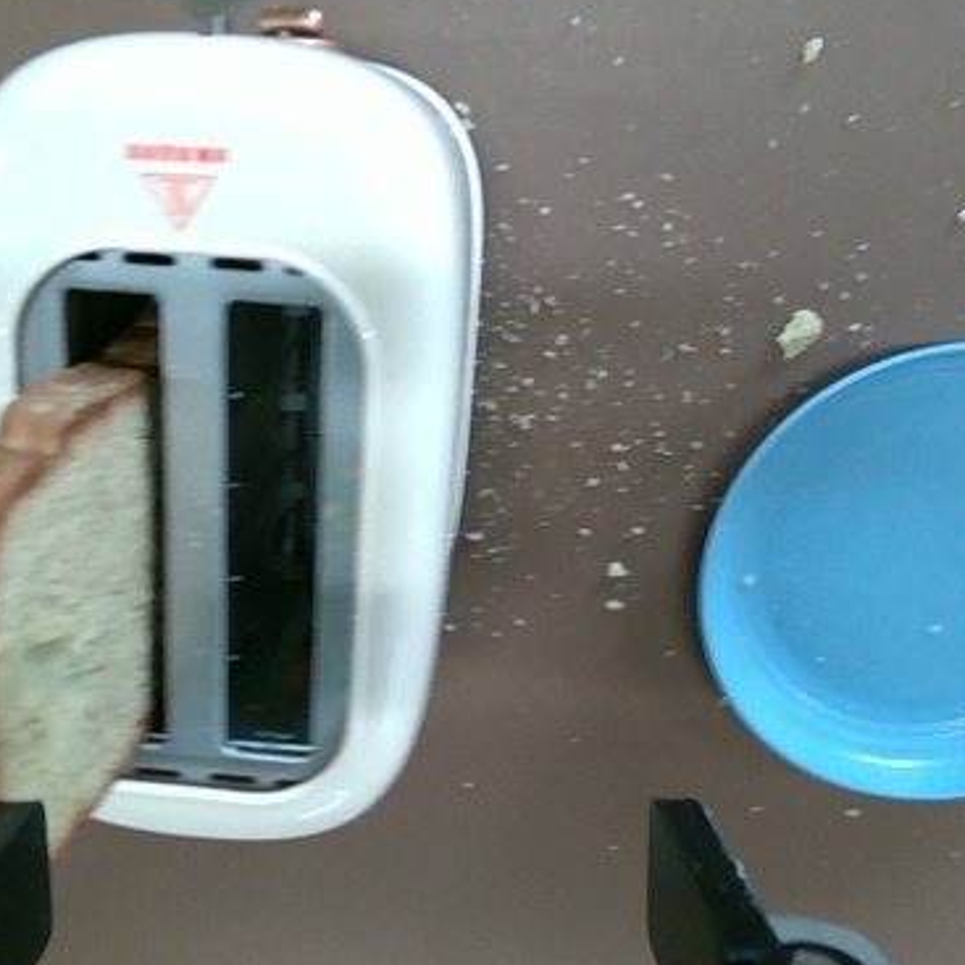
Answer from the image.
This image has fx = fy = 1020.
How far must the jaws travel forward to reach the level of the blue plate at [961, 571]? Answer: roughly 10.1 inches
Should the hand be moved left or right to match up with the blue plate at [961, 571]? Answer: right
